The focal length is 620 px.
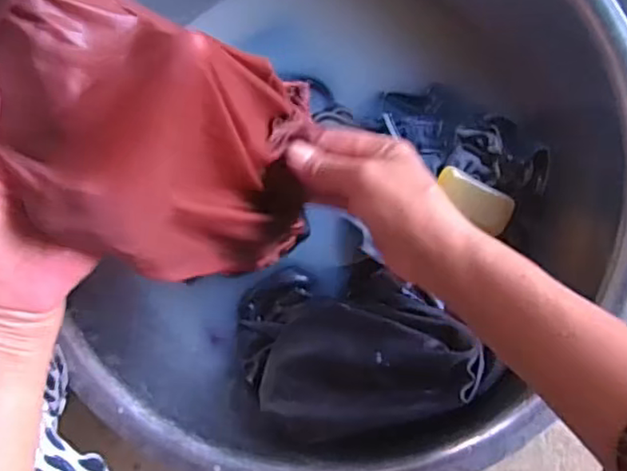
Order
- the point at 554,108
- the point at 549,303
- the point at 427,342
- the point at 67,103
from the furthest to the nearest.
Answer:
the point at 554,108 > the point at 427,342 > the point at 549,303 > the point at 67,103

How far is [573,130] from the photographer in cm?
67.7

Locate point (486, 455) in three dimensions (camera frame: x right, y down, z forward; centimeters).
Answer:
(15.8, 19.9, 58.3)

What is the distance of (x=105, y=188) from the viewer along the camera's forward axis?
263mm

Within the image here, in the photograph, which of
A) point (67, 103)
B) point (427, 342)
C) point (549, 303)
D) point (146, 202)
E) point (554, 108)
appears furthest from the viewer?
point (554, 108)

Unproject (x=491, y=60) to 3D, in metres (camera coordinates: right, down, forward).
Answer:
(0.212, -0.209, 0.721)

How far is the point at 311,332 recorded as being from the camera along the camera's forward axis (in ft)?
2.145

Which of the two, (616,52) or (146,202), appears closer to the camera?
(146,202)

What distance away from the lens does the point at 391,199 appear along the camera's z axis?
1.202 feet

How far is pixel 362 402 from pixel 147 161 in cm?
41.0

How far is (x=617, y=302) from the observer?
59.3 centimetres

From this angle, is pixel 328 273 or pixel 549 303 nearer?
pixel 549 303

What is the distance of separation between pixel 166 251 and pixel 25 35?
125 mm

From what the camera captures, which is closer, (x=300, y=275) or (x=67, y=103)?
(x=67, y=103)

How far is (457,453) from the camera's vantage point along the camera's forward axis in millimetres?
587

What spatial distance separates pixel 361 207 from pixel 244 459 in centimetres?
32.9

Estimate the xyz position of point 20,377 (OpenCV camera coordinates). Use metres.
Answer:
(-0.139, 0.067, 0.303)

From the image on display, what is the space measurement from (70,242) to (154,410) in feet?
1.207

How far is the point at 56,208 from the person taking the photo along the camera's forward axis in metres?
0.261

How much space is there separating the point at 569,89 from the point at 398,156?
14.70 inches

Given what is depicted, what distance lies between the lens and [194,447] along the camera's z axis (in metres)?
0.600

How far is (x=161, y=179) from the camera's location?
28.1cm

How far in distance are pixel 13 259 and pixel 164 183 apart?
76 millimetres
